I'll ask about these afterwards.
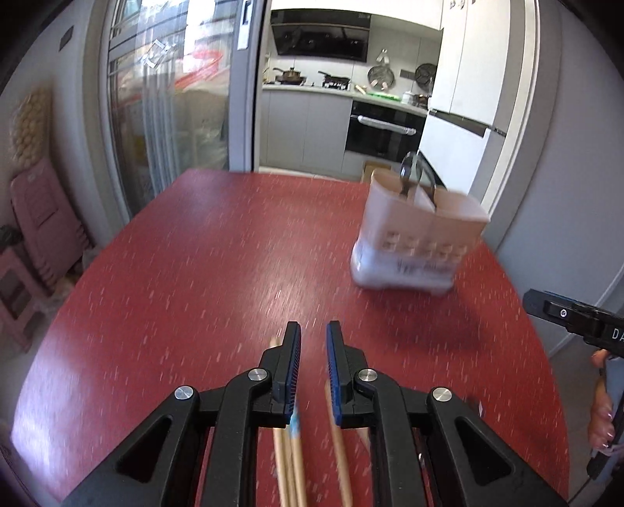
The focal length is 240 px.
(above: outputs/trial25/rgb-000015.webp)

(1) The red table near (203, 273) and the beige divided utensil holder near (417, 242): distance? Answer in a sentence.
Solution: The Euclidean distance from the red table near (203, 273) to the beige divided utensil holder near (417, 242) measures 273 millimeters.
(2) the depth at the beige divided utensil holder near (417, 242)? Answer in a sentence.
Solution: From the viewpoint of this photo, the beige divided utensil holder near (417, 242) is 260 millimeters away.
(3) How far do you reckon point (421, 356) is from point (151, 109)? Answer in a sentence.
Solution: The real-world distance between point (421, 356) and point (151, 109) is approximately 921 millimeters.
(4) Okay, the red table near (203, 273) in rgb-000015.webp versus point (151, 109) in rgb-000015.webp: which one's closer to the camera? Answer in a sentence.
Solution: Depth-wise, of the red table near (203, 273) in rgb-000015.webp and point (151, 109) in rgb-000015.webp, the nearer is the red table near (203, 273) in rgb-000015.webp.
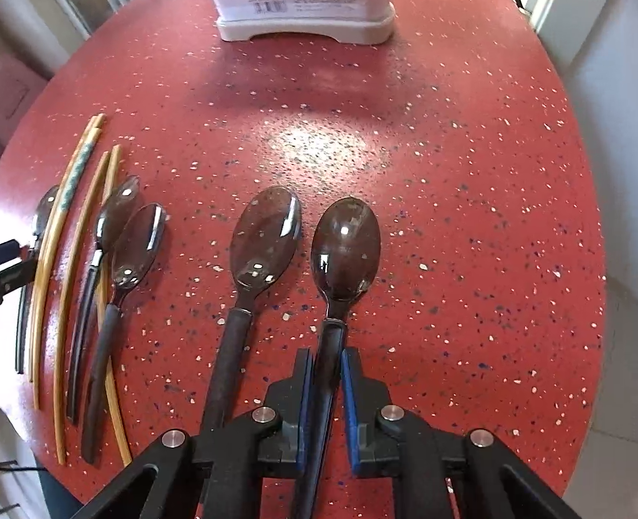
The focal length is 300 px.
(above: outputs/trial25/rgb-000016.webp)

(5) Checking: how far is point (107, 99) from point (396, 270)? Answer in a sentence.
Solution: Point (107, 99) and point (396, 270) are 300 millimeters apart.
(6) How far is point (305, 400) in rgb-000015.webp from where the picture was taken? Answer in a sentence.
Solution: The camera sees point (305, 400) in rgb-000015.webp at a depth of 197 millimeters.
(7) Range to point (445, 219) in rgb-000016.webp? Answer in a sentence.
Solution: The camera sees point (445, 219) in rgb-000016.webp at a depth of 137 millimeters.
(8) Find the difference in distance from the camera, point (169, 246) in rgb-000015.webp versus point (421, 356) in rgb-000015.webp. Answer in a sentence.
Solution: Subtracting the depth of point (421, 356) in rgb-000015.webp from that of point (169, 246) in rgb-000015.webp gives 86 millimeters.
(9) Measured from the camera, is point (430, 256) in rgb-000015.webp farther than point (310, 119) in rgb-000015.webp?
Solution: no
